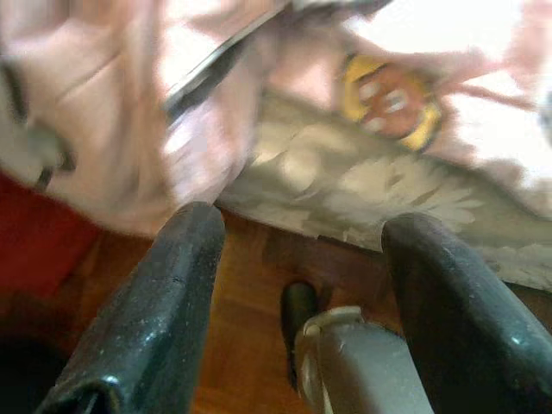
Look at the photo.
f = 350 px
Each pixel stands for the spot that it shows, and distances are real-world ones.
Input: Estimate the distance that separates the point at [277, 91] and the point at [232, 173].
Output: 68mm
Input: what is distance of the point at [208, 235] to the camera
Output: 84mm
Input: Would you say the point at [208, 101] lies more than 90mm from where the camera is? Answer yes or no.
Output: Yes
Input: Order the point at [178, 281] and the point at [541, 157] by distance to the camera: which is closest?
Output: The point at [178, 281]
